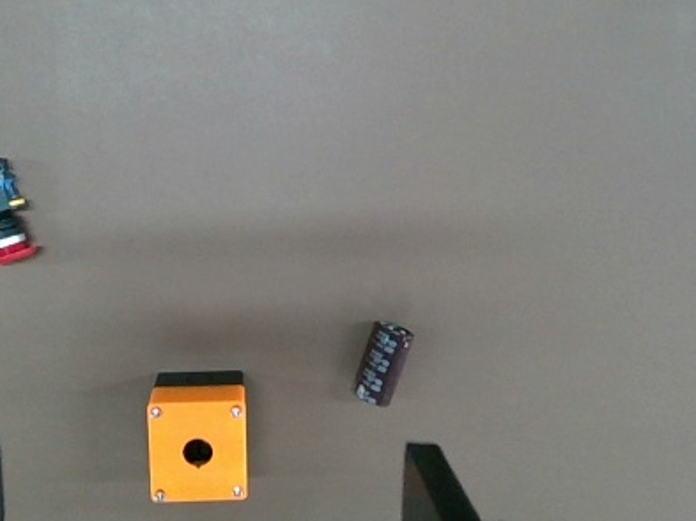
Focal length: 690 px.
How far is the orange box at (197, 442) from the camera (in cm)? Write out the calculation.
Actual span: about 9.5 cm
Opposite edges: (196, 373), (199, 501)
Span in pixels = sqrt((199 - 196)^2 + (501 - 373)^2) = 128 px
Distance from the camera = focal length * actual span / span in pixels = 690 * 9.5 / 128 = 51.2 cm
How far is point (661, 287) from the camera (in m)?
0.564
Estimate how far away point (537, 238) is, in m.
0.554
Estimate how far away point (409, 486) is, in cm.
14.3
